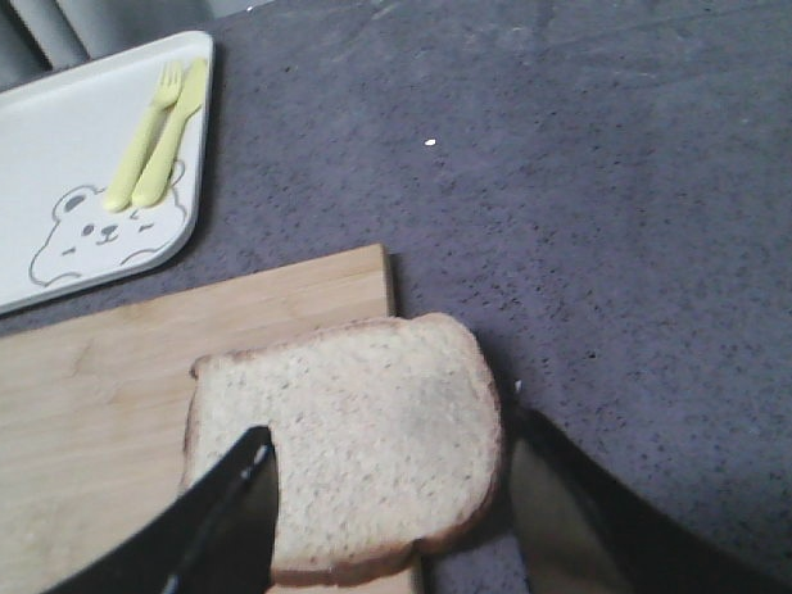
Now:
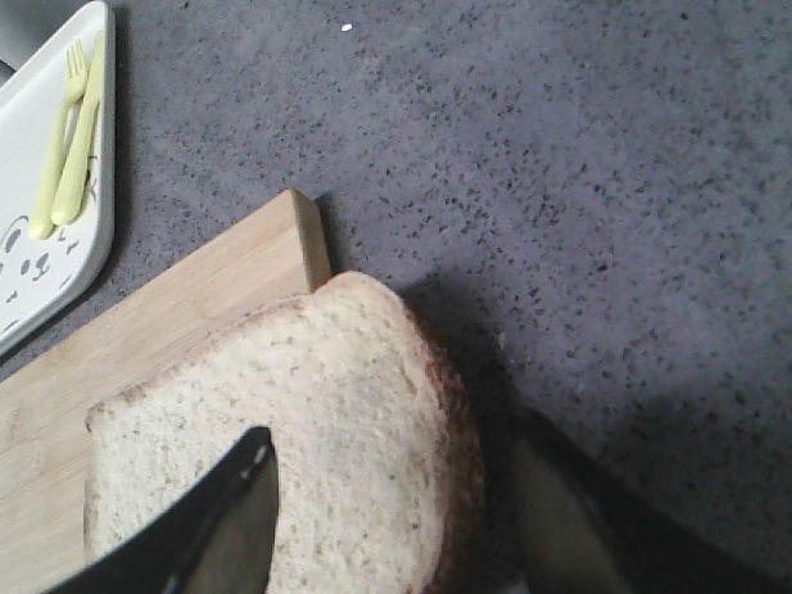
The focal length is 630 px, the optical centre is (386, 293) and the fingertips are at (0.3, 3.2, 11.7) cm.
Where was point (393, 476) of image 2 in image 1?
[457, 445]
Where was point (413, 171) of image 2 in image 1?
[469, 259]
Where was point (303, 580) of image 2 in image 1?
[382, 499]
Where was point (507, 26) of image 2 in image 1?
[552, 186]
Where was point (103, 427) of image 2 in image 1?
[208, 375]
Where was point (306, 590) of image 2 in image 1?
[384, 506]
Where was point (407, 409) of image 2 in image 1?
[471, 407]
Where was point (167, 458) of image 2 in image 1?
[271, 406]
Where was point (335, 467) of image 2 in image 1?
[414, 433]
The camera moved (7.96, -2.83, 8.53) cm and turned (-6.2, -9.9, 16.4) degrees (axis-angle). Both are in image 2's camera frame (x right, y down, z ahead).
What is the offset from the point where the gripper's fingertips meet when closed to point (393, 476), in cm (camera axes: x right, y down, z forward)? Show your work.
Same point in image 1: (457, 445)
Lens distortion: small
Corrected for the turn = (457, 445) rotated by (6.2, 9.9, -16.4) degrees = (599, 337)
Disparity in x = 599 - 393 = 206 px
Pixels from centre = 599 - 386 = 213 px
Depth = (focal length × move right - pixels from centre × move ahead) / disparity = (630 × 7.96 - 213 × 8.53) / 206 = (5014.8 - 1816.89) / 206 = 3197.91 / 206 = 15.5 cm
Right of the camera = (x - centre x) × depth / focal length = (393 - 386) × 15.5 / 630 = 0.2 cm
Down from the camera = (y - centre y) × depth / focal length = (476 - 293) × 15.5 / 630 = 4.5 cm
Offset = (right, down, depth) - fingertips = (0.2, 4.5, 15.5) - (0.3, 3.2, 11.7) = (-0.1, 1.3, 3.8) cm
Would the fingertips close on that exact spot? no
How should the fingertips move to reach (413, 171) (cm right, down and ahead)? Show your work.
Same point in image 1: (469, 259)
Lens distortion: small
Corrected for the turn = (469, 259) rotated by (6.2, 9.9, -16.4) degrees = (560, 149)
Disparity in x = 560 - 413 = 147 px
Pixels from centre = 560 - 386 = 174 px
Depth = (focal length × move right - pixels from centre × move ahead) / disparity = (630 × 7.96 - 174 × 8.53) / 147 = (5014.8 - 1484.22) / 147 = 3530.58 / 147 = 24.0 cm
Right of the camera = (x - centre x) × depth / focal length = (413 - 386) × 24.0 / 630 = 1.0 cm
Down from the camera = (y - centre y) × depth / focal length = (171 - 293) × 24.0 / 630 = -4.6 cm
Offset = (right, down, depth) - fingertips = (1.0, -4.6, 24.0) - (0.3, 3.2, 11.7) = (0.7, -7.8, 12.3) cm
Would the fingertips close on that exact spot? no
